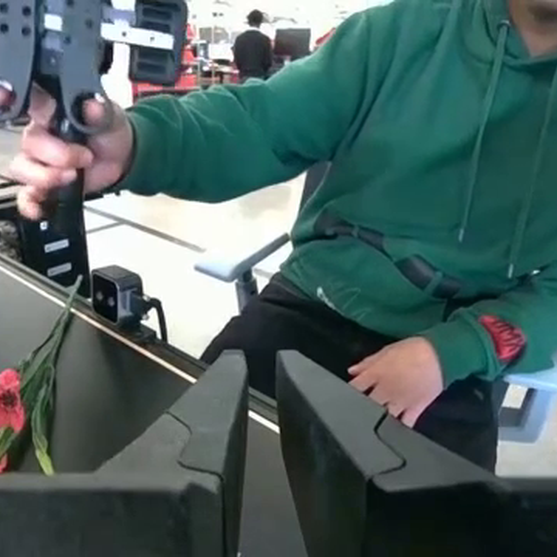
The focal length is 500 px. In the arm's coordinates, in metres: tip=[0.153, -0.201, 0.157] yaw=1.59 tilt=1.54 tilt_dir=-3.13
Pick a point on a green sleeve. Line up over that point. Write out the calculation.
Green sleeve: pixel (231, 138)
Going straight down, the gripper lands: below the image
Gap right in the image ≈ 0.004 m
Gap up in the image ≈ 0.440 m
Image right, in the arm's axes = (cos(yaw), sin(yaw)) = (cos(1.59), sin(1.59)) = (-0.019, 1.000)
Image up, in the arm's axes = (-sin(yaw), cos(yaw)) = (-1.000, -0.019)
Move = gap right × image right + gap up × image up = 0.004 × (-0.019, 1.000) + 0.440 × (-1.000, -0.019) = (-0.440, -0.004) m
New position = tip + move = (0.153, -0.201) + (-0.440, -0.004) = (-0.287, -0.205) m
Distance to move = √((-0.440)² + (-0.004)²) = 0.440 m
Already lined up (within 0.02 m)? 0.440 ≥ 0.02, so no
